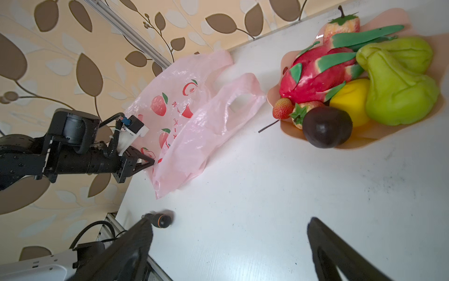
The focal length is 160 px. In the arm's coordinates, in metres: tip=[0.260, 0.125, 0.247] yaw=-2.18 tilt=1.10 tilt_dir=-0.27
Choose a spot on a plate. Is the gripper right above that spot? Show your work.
Plate: pixel (359, 141)
Going straight down, the gripper lands at: (305, 230)
Error right in the image ≈ 0.109 m
Error up in the image ≈ 0.103 m
Image right, in the arm's axes = (cos(yaw), sin(yaw)) = (cos(-2.18), sin(-2.18)) = (-0.572, -0.820)
Image up, in the arm's axes = (-sin(yaw), cos(yaw)) = (0.820, -0.572)
Move = error right × image right + error up × image up = 0.109 × (-0.572, -0.820) + 0.103 × (0.820, -0.572) = (0.022, -0.148) m
New position = tip + move = (0.260, 0.125) + (0.022, -0.148) = (0.282, -0.023) m
Length of the move = √(0.022² + (-0.148)²) = 0.150 m
Lined up (within 0.02 m)? 0.150 ≥ 0.02, so no
